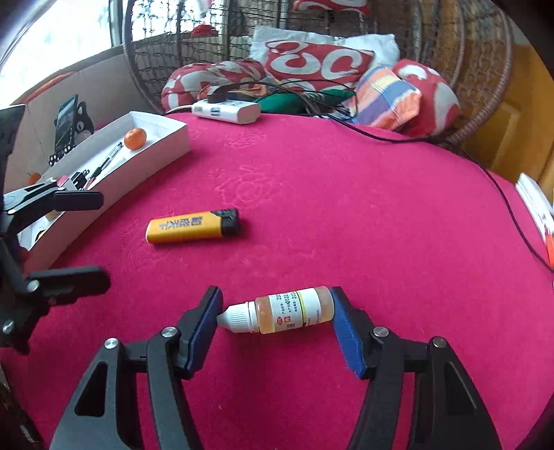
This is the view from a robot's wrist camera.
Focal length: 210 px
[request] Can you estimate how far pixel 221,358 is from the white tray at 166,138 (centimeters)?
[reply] About 23.7 cm
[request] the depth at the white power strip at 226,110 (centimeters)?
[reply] About 29.3 cm
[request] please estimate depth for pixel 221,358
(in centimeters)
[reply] About 10.5 cm
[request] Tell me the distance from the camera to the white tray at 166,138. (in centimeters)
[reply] About 21.4 cm
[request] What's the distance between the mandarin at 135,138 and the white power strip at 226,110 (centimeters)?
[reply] About 15.6 cm
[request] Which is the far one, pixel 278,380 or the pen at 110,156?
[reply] The pen at 110,156
